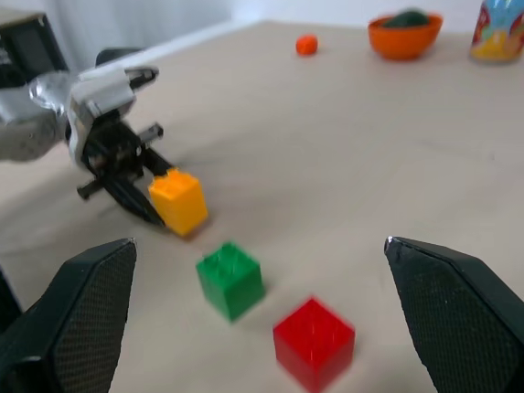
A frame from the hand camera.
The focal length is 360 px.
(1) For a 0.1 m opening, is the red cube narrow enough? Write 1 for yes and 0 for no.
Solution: 1
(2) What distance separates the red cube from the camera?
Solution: 0.174 m.
